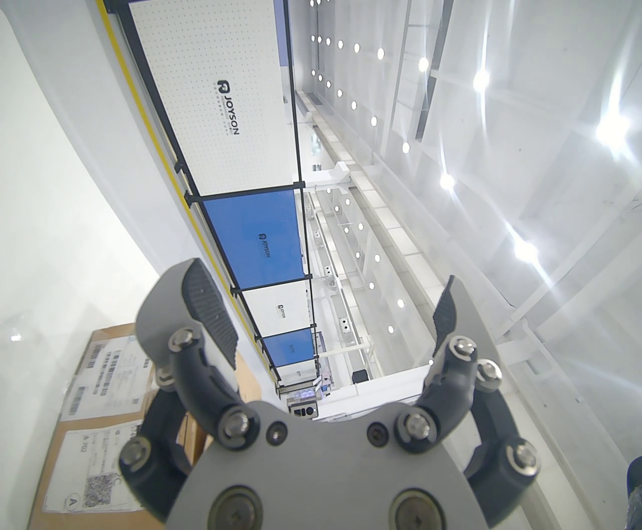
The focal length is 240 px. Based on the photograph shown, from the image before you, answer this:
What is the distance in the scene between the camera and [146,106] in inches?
68.07

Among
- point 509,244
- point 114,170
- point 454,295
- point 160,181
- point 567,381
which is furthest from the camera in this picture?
point 509,244

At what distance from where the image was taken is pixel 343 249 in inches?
275.58

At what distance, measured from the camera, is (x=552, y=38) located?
278.5 centimetres

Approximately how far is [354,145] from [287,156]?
210.58 inches

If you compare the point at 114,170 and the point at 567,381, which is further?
the point at 567,381

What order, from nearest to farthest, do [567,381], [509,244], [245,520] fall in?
[245,520] < [567,381] < [509,244]

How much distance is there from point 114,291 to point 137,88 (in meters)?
2.086

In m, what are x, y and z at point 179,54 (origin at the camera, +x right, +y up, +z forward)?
(-1.041, 1.480, 1.568)

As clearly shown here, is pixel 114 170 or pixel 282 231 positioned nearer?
pixel 114 170

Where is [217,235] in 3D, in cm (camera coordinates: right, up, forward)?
(-123.7, 34.2, 268.3)

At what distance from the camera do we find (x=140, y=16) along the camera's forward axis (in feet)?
4.501

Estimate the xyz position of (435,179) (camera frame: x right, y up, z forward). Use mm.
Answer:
(2417, 1915, 5295)

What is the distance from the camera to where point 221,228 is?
8.630 ft

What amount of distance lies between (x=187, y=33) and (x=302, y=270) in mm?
2489

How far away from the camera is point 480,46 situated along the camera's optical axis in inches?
148.98

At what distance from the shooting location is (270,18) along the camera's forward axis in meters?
1.531

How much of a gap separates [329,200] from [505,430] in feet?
23.827

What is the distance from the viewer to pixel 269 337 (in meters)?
4.219

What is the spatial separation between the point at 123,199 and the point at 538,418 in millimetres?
6037

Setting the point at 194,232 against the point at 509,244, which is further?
the point at 509,244

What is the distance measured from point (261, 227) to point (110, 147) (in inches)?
59.94

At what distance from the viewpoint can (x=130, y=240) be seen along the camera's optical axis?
432mm
